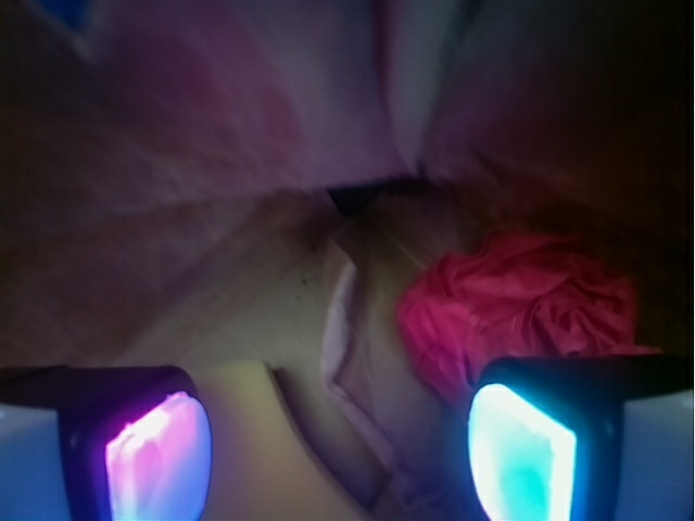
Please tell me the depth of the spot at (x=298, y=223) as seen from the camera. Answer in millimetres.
About 110 millimetres.

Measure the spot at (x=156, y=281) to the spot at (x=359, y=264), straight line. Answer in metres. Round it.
About 0.06 metres.

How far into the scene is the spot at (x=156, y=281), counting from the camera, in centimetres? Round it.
About 10 centimetres.

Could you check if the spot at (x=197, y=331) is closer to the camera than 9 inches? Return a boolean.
True

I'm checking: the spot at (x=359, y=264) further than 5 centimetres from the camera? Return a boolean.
True

